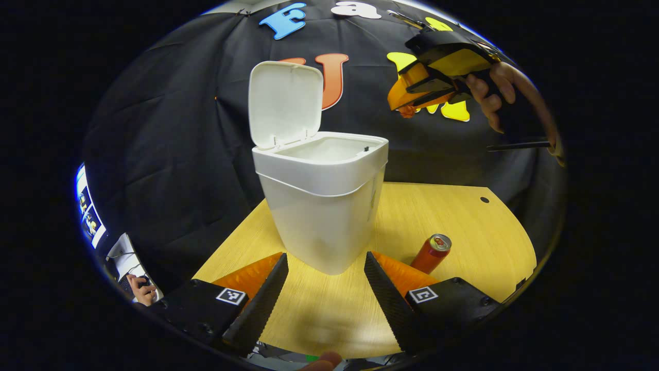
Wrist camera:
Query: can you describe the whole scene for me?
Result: a white bin with its lid open stands on a light wooden table, with a red can off to the right. black cloth hangs behind it with colorful letters and yellow shapes on it. gripper jaws with orange parts reach in from the bottom, and a hand is holding another black and orange device at the upper right.
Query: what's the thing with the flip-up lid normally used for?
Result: holding trash
Query: Depth reading at the red pop can located at (431, 252)? Roughly is fine.
Result: 245 millimeters
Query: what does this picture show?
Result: a fisheye view of a gripper in front of an open white bin and a red can on a wooden table.
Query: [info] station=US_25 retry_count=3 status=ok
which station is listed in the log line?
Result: US_25
